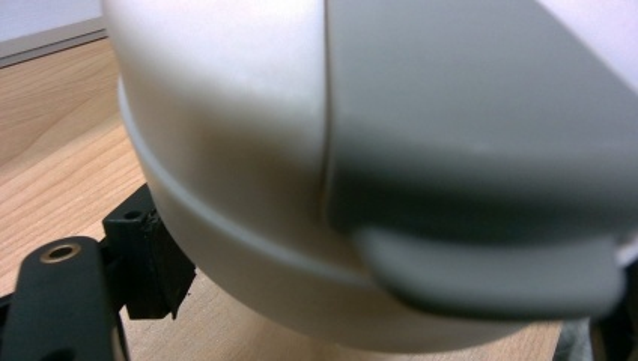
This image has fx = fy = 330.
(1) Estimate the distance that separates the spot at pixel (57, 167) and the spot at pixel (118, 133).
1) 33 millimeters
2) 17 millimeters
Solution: 1)
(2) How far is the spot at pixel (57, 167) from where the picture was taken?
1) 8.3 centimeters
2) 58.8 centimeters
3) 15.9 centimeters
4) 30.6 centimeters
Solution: 3)
